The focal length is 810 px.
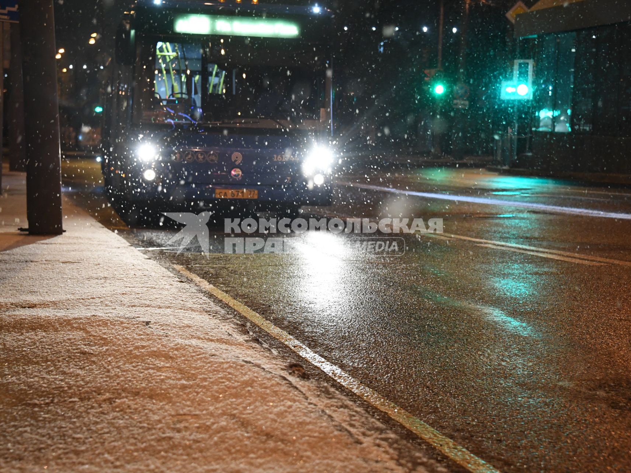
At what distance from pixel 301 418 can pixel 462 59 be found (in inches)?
1393

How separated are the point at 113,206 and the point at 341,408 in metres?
10.8

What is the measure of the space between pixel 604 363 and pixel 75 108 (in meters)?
24.5

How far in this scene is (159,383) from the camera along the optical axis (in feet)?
13.1

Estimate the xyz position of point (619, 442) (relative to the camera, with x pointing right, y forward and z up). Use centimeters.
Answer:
(134, 360, -91)

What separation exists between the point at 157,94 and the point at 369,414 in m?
8.31

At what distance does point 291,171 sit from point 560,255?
4119 millimetres

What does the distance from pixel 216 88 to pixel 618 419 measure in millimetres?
8621

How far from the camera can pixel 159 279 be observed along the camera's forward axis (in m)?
6.94

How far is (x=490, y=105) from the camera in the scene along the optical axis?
2041 inches

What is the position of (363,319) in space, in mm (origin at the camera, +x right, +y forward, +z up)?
(355, 5918, -608)

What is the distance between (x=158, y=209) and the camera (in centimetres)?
1160

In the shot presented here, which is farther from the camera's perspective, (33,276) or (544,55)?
(544,55)

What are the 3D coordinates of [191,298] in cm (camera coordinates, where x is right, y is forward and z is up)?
(-95, 618, -48)

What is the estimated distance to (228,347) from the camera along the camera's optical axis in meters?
4.73

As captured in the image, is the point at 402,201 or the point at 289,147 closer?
the point at 289,147

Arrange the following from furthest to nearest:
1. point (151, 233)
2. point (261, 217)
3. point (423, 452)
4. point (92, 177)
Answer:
point (92, 177), point (261, 217), point (151, 233), point (423, 452)

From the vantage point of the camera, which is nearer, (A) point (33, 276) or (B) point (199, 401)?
(B) point (199, 401)

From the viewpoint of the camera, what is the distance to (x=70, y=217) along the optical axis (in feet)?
39.0

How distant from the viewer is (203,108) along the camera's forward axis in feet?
37.4

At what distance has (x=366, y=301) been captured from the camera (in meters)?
6.56

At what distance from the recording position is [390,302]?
6.56 m

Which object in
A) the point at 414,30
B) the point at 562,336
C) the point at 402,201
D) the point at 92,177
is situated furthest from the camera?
the point at 414,30
